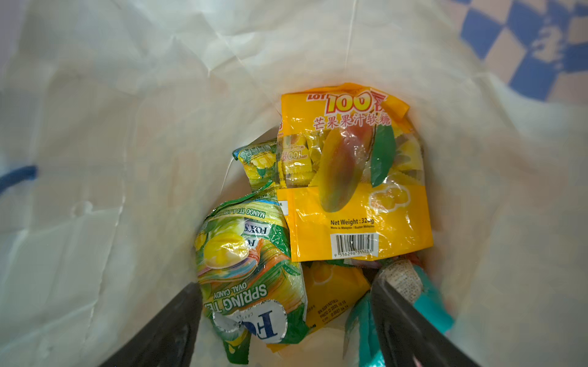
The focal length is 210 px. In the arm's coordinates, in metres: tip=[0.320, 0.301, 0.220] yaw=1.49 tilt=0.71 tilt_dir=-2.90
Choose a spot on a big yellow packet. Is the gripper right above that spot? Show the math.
Big yellow packet: pixel (352, 178)
Where the gripper would land: (314, 251)
Error right in the picture ≈ 0.041 m
Error up in the picture ≈ 0.065 m
Picture right, in the arm's axes = (cos(yaw), sin(yaw)) = (cos(1.49), sin(1.49)) = (0.081, 0.997)
Picture up, in the arm's axes = (-sin(yaw), cos(yaw)) = (-0.997, 0.081)
Move = error right × picture right + error up × picture up = 0.041 × (0.081, 0.997) + 0.065 × (-0.997, 0.081) = (-0.061, 0.046) m
Target = tip + move = (0.320, 0.301) + (-0.061, 0.046) = (0.259, 0.347) m
Distance to move = √((-0.061)² + 0.046²) = 0.076 m
Lined up (within 0.02 m)? 0.076 ≥ 0.02, so no
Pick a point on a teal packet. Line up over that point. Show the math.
Teal packet: pixel (434, 306)
Where the gripper would land: (314, 251)
Error right in the picture ≈ 0.089 m
Error up in the picture ≈ -0.028 m
Picture right, in the arm's axes = (cos(yaw), sin(yaw)) = (cos(1.49), sin(1.49)) = (0.081, 0.997)
Picture up, in the arm's axes = (-sin(yaw), cos(yaw)) = (-0.997, 0.081)
Move = error right × picture right + error up × picture up = 0.089 × (0.081, 0.997) + (-0.028) × (-0.997, 0.081) = (0.035, 0.086) m
Target = tip + move = (0.320, 0.301) + (0.035, 0.086) = (0.355, 0.387) m
Distance to move = √(0.035² + 0.086²) = 0.093 m
Lined up before the move (within 0.02 m)? 0.093 ≥ 0.02, so no
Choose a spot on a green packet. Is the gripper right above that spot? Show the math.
Green packet: pixel (245, 263)
Where the gripper would land: (314, 251)
Error right in the picture ≈ -0.068 m
Error up in the picture ≈ -0.012 m
Picture right, in the arm's axes = (cos(yaw), sin(yaw)) = (cos(1.49), sin(1.49)) = (0.081, 0.997)
Picture up, in the arm's axes = (-sin(yaw), cos(yaw)) = (-0.997, 0.081)
Move = error right × picture right + error up × picture up = -0.068 × (0.081, 0.997) + (-0.012) × (-0.997, 0.081) = (0.006, -0.069) m
Target = tip + move = (0.320, 0.301) + (0.006, -0.069) = (0.326, 0.232) m
Distance to move = √(0.006² + (-0.069)²) = 0.069 m
Lined up (within 0.02 m)? 0.069 ≥ 0.02, so no
